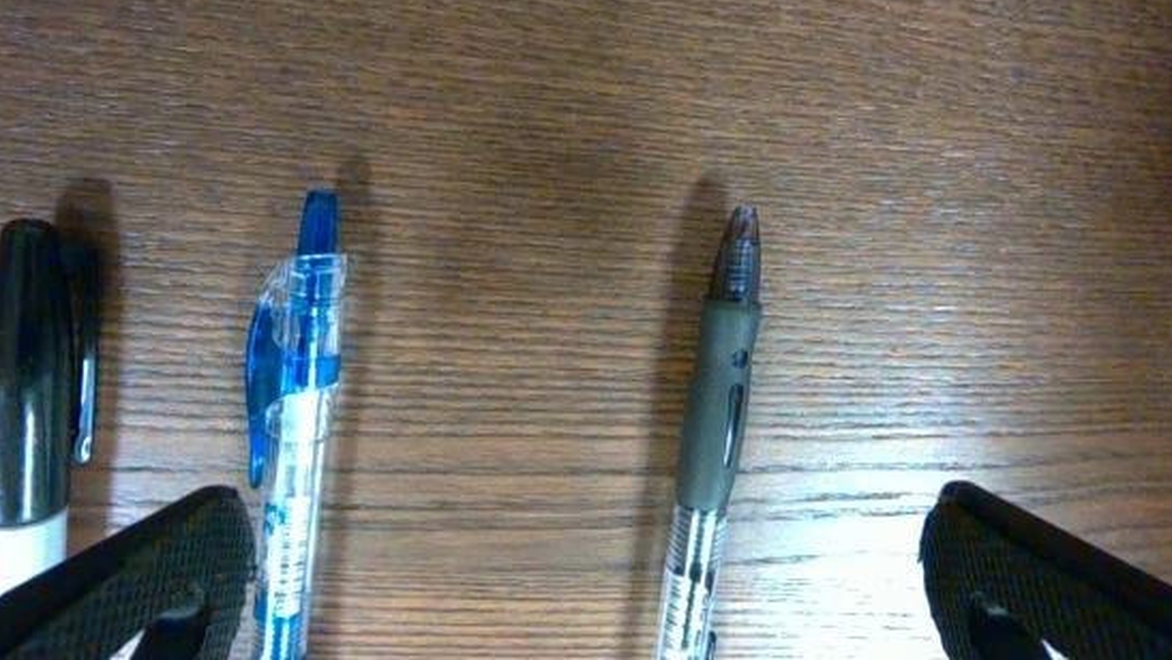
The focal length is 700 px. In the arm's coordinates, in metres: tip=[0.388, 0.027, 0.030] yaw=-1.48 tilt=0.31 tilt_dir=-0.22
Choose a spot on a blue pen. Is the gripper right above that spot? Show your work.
Blue pen: pixel (296, 423)
Where the gripper would land: (574, 417)
Error right in the image ≈ -0.049 m
Error up in the image ≈ 0.003 m
Image right, in the arm's axes = (cos(yaw), sin(yaw)) = (cos(-1.48), sin(-1.48)) = (0.091, -0.996)
Image up, in the arm's axes = (-sin(yaw), cos(yaw)) = (0.996, 0.091)
Move = error right · image right + error up · image up = -0.049 · (0.091, -0.996) + 0.003 · (0.996, 0.091) = (-0.001, 0.049) m
Target = tip + move = (0.388, 0.027) + (-0.001, 0.049) = (0.387, 0.076) m
Distance to move = √((-0.001)² + 0.049²) = 0.049 m
Lined up (within 0.02 m)? 0.049 ≥ 0.02, so no
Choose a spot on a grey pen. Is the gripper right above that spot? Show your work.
Grey pen: pixel (723, 382)
Where the gripper would land: (574, 417)
Error right in the image ≈ 0.026 m
Error up in the image ≈ 0.010 m
Image right, in the arm's axes = (cos(yaw), sin(yaw)) = (cos(-1.48), sin(-1.48)) = (0.091, -0.996)
Image up, in the arm's axes = (-sin(yaw), cos(yaw)) = (0.996, 0.091)
Move = error right · image right + error up · image up = 0.026 · (0.091, -0.996) + 0.010 · (0.996, 0.091) = (0.012, -0.025) m
Target = tip + move = (0.388, 0.027) + (0.012, -0.025) = (0.400, 0.002) m
Distance to move = √(0.012² + (-0.025)²) = 0.028 m
Lined up (within 0.02 m)? 0.028 ≥ 0.02, so no
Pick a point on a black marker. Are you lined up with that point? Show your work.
Black marker: pixel (20, 382)
Where the gripper would land: (574, 417)
Error right in the image ≈ -0.090 m
Error up in the image ≈ 0.013 m
Image right, in the arm's axes = (cos(yaw), sin(yaw)) = (cos(-1.48), sin(-1.48)) = (0.091, -0.996)
Image up, in the arm's axes = (-sin(yaw), cos(yaw)) = (0.996, 0.091)
Move = error right · image right + error up · image up = -0.090 · (0.091, -0.996) + 0.013 · (0.996, 0.091) = (0.005, 0.091) m
Target = tip + move = (0.388, 0.027) + (0.005, 0.091) = (0.393, 0.118) m
Distance to move = √(0.005² + 0.091²) = 0.091 m
Lined up (within 0.02 m)? 0.091 ≥ 0.02, so no
